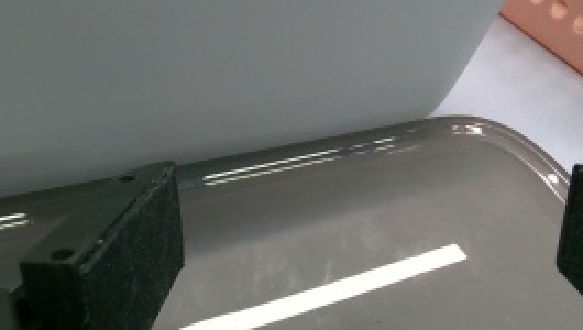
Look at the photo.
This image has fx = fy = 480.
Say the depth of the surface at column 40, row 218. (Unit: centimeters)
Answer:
around 12.5 centimeters
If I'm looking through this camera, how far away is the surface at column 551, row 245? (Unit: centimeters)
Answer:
around 15.8 centimeters
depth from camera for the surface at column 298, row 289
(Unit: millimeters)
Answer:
around 131 millimeters
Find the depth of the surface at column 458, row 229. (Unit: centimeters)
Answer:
around 15.5 centimeters
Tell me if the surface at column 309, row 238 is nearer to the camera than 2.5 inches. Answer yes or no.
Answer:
no
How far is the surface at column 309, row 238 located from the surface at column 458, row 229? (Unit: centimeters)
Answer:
around 5.2 centimeters
